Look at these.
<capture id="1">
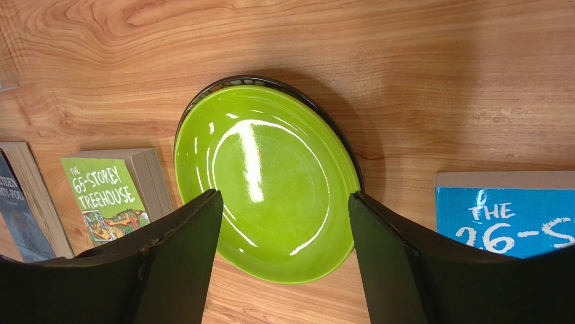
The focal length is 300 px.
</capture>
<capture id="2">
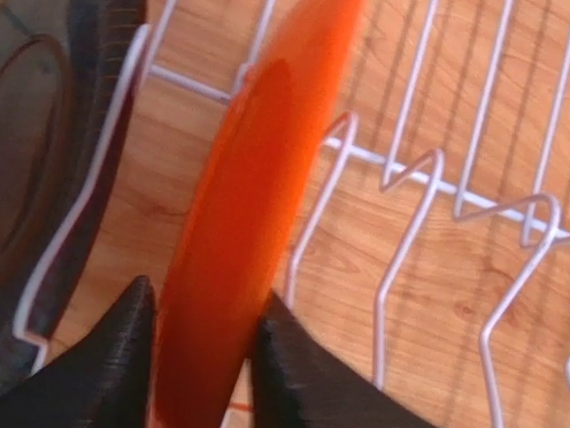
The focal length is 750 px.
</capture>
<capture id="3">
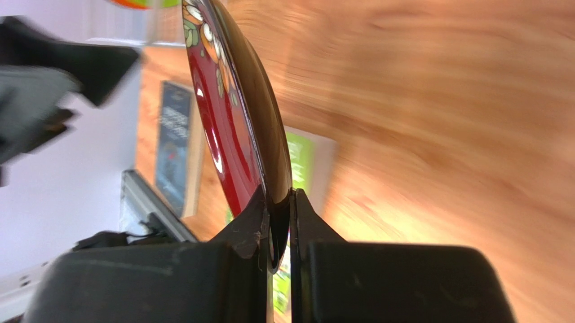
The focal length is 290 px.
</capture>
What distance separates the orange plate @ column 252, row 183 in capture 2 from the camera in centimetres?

About 12 centimeters

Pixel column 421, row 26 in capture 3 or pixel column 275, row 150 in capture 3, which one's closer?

Pixel column 275, row 150 in capture 3

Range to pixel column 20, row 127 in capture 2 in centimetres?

About 17 centimeters

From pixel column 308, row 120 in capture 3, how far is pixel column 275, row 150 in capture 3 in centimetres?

About 20 centimeters

